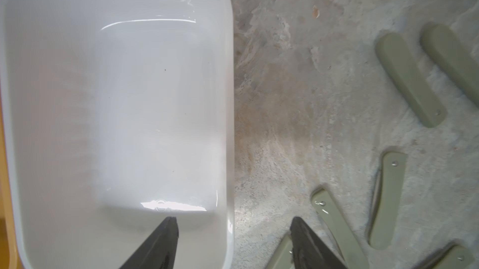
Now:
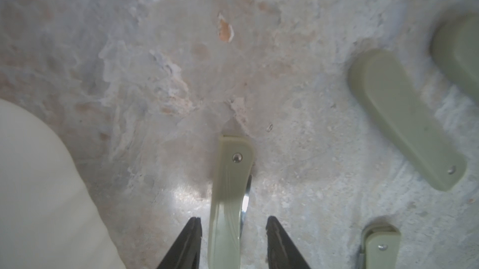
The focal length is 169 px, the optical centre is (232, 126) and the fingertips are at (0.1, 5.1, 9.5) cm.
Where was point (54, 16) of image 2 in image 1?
out of view
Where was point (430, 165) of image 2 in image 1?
[424, 107]
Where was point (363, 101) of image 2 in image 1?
[383, 62]
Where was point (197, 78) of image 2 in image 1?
[296, 32]
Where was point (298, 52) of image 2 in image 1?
[350, 29]
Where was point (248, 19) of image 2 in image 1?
[327, 9]
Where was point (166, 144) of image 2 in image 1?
[270, 64]
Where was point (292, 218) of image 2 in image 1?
[334, 133]
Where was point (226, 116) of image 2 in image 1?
[307, 55]
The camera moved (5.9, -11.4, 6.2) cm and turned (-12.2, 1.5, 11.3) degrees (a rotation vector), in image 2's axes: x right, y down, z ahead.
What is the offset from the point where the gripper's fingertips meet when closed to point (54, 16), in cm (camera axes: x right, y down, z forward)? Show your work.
Same point in image 1: out of view, so can't triangulate
Depth ≈ 8.2 cm
Right of the camera ≈ -8.7 cm
Down from the camera ≈ -5.0 cm
From the fingertips = (right, down, depth) - fingertips = (-8.7, -5.0, 8.2) - (0.1, 5.1, 9.5) = (-8.8, -10.1, -1.3) cm
Would the fingertips close on that exact spot? no
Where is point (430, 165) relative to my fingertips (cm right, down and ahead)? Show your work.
Same point in image 1: (424, 107)
Lens distortion: small
With the camera's turn undone = (424, 107) rotated by (12.2, -1.5, -11.3) degrees = (416, 31)
Shift in y = 31 - 165 = -134 px
Pixels from centre = 31 - 126 = -95 px
Depth = (focal length * move down - pixels from centre * move ahead) / shift = (169 * (-11.4) - (-95) * 6.2) / (-134) = (-1926.6 - (-589)) / (-134) = -1337.6 / (-134) = 10.0 cm
Right of the camera ≈ 11.7 cm
Down from the camera ≈ 2.1 cm
From the fingertips = (right, down, depth) - fingertips = (11.7, 2.1, 10.0) - (0.1, 5.1, 9.5) = (11.6, -3.0, 0.5) cm
Would the fingertips close on that exact spot? no
